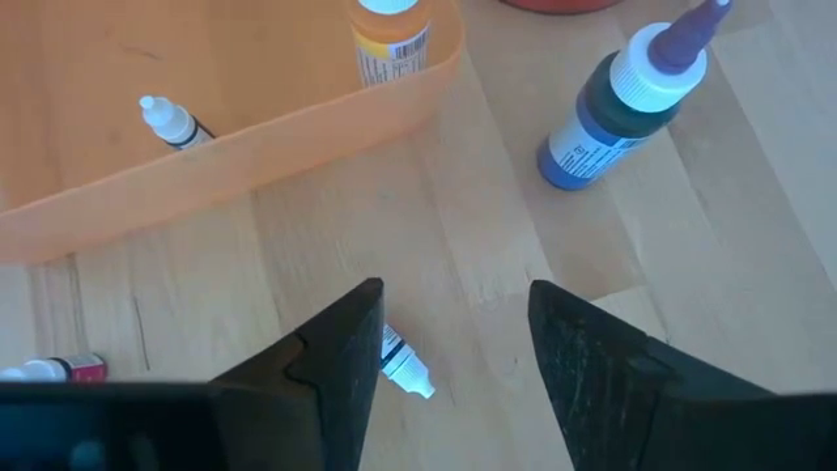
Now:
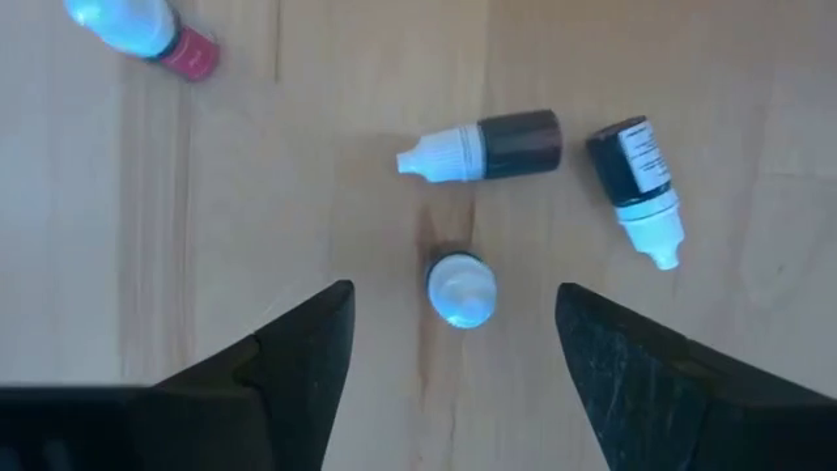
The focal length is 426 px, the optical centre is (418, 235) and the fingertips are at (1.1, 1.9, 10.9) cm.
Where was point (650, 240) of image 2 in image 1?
[409, 381]
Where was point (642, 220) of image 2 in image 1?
[397, 370]
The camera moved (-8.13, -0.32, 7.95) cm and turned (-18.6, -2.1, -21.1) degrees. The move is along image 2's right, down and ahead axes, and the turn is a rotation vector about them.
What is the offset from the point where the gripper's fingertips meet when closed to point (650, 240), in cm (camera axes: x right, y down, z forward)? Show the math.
Same point in image 1: (409, 381)
Lens distortion: small
With the camera's turn undone = (409, 381) rotated by (18.6, 2.1, 21.1) degrees = (400, 231)
Parallax in x = 400 - 650 = -250 px
Pixels from centre = 400 - 418 = -18 px
Depth = (focal length * move right - pixels from centre * move ahead) / parallax = (426 * (-8.13) - (-18) * 7.95) / (-250) = (-3463.38 - (-143.1)) / (-250) = -3320.28 / (-250) = 13.3 cm
Right of the camera = (x - centre x) * depth / focal length = (650 - 418) * 13.3 / 426 = 7.2 cm
Down from the camera = (y - centre y) * depth / focal length = (240 - 235) * 13.3 / 426 = 0.2 cm
Offset = (right, down, depth) - fingertips = (7.2, 0.2, 13.3) - (1.1, 1.9, 10.9) = (6.1, -1.7, 2.4) cm
If I closed now, would that point be between the fingertips? no
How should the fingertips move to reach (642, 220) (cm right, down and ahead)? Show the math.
Same point in image 1: (397, 370)
Lens distortion: small
With the camera's turn undone = (397, 370) rotated by (18.6, 2.1, 21.1) degrees = (393, 217)
Parallax in x = 393 - 642 = -249 px
Pixels from centre = 393 - 418 = -25 px
Depth = (focal length * move right - pixels from centre * move ahead) / parallax = (426 * (-8.13) - (-25) * 7.95) / (-249) = (-3463.38 - (-198.75)) / (-249) = -3264.63 / (-249) = 13.1 cm
Right of the camera = (x - centre x) * depth / focal length = (642 - 418) * 13.1 / 426 = 6.9 cm
Down from the camera = (y - centre y) * depth / focal length = (220 - 235) * 13.1 / 426 = -0.5 cm
Offset = (right, down, depth) - fingertips = (6.9, -0.5, 13.1) - (1.1, 1.9, 10.9) = (5.8, -2.4, 2.2) cm
If I closed now, would that point be between the fingertips? no
